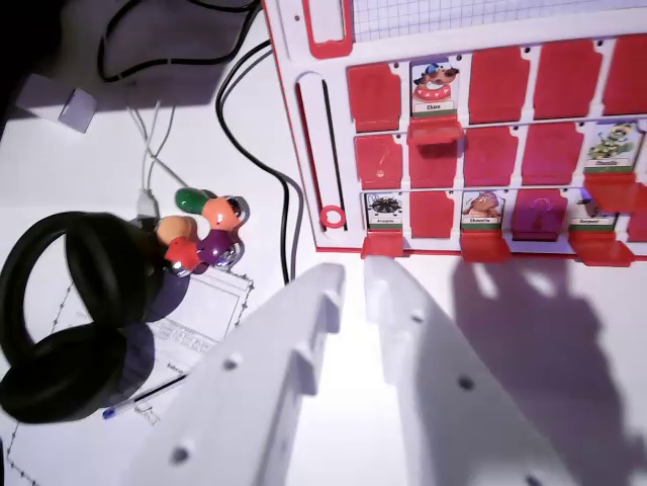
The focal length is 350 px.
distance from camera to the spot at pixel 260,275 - 28.9 cm
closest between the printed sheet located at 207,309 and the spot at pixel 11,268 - The printed sheet located at 207,309
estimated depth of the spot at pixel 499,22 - 16.5 cm
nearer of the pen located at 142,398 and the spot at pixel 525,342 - The spot at pixel 525,342
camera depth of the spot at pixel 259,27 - 33.3 cm
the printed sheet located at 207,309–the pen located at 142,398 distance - 9.4 cm
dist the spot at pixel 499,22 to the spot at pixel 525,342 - 18.8 cm
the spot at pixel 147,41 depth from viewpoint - 37.1 cm
